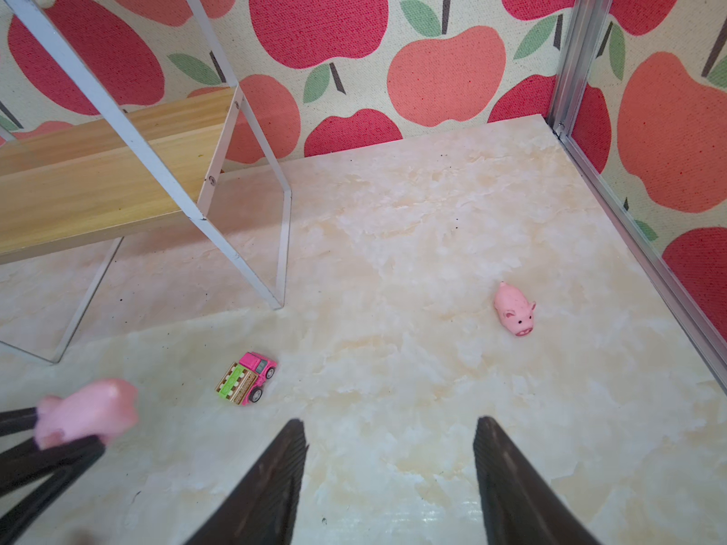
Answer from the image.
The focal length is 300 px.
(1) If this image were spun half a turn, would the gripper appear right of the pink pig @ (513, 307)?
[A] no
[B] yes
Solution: B
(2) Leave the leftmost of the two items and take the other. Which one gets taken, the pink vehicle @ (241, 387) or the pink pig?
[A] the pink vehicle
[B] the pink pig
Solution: B
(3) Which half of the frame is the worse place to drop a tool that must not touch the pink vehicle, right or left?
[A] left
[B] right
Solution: A
